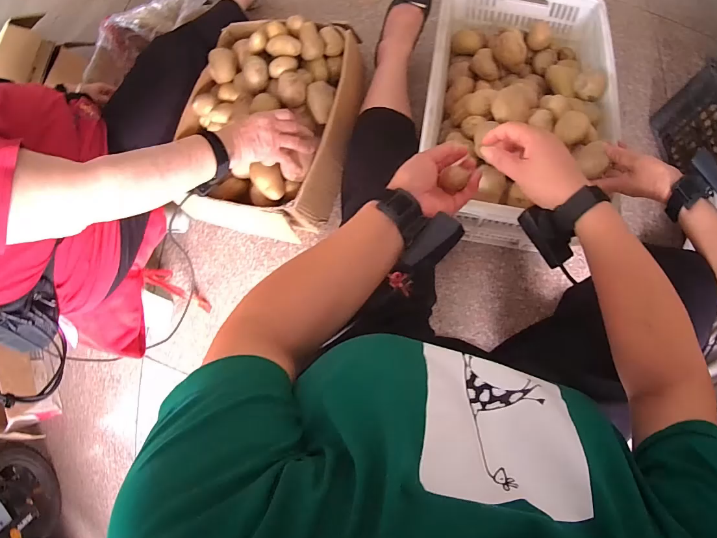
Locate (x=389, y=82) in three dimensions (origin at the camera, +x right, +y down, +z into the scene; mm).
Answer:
(60, -361, 719)

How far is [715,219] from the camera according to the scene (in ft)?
1.05

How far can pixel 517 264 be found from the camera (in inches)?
30.86

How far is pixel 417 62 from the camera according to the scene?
33.05 inches

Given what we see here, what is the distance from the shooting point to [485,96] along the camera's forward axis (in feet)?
1.93

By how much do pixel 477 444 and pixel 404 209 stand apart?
0.25m

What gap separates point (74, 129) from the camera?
509 mm

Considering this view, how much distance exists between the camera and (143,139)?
62.5 cm

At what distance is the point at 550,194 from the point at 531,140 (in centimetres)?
6.2

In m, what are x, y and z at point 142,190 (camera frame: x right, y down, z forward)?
(-0.266, -0.091, 0.434)

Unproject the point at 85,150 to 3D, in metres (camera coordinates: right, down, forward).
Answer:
(-0.447, -0.182, 0.519)

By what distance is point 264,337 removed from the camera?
325 millimetres

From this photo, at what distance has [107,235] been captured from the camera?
0.55 m

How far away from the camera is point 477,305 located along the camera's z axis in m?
0.80

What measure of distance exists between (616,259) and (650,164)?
18.8 centimetres

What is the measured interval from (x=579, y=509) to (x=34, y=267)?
68.0 cm

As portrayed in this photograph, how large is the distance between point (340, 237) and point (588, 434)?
0.28 meters

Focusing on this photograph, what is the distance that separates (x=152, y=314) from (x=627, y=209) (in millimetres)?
1168
